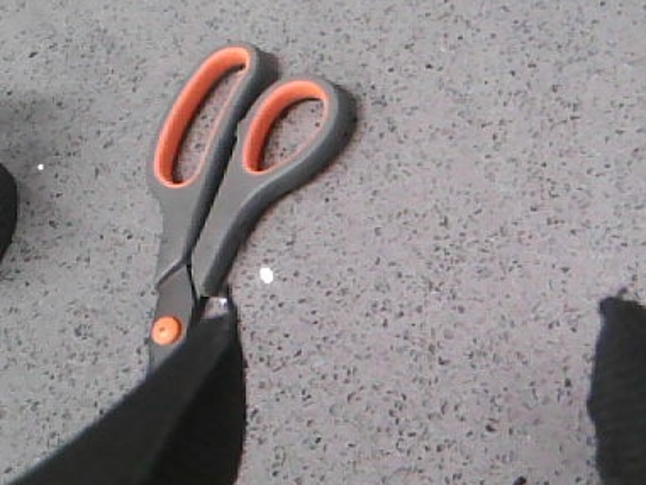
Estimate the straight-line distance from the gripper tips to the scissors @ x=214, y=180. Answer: 21.5 cm.
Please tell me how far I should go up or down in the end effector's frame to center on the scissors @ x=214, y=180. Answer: Down by 5.3 cm.
